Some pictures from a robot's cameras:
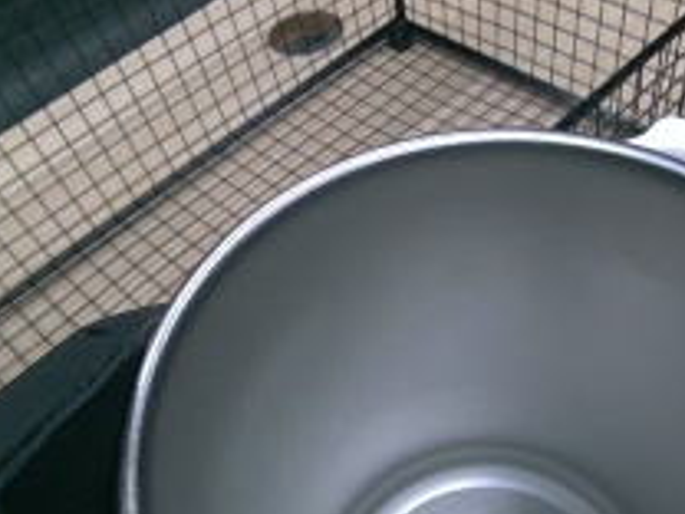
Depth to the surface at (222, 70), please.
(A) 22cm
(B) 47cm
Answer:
B
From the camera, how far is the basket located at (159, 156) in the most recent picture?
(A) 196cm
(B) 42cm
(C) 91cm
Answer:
B
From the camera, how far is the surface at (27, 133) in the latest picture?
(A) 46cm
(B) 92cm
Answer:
A
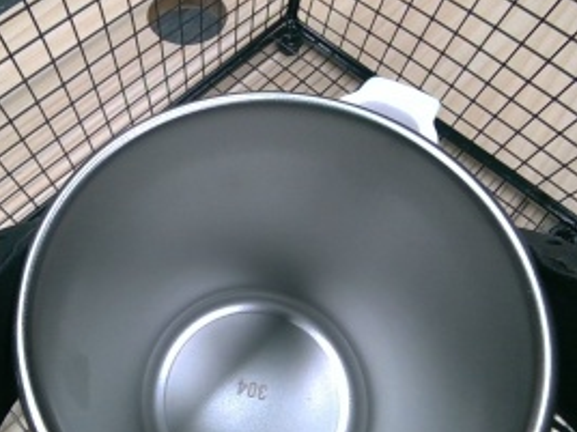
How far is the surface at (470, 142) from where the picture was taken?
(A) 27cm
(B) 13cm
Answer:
A
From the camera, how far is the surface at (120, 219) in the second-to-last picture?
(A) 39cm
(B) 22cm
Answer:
A
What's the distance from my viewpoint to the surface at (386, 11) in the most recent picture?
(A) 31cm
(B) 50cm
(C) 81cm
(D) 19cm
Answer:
A
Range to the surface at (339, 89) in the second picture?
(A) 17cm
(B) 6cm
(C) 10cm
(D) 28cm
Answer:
D
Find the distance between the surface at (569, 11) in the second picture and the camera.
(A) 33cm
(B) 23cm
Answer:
A
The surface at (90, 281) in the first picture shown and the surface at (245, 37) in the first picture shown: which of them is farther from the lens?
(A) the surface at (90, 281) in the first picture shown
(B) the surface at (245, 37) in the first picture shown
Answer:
B
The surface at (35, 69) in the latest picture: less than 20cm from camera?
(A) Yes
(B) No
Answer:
B
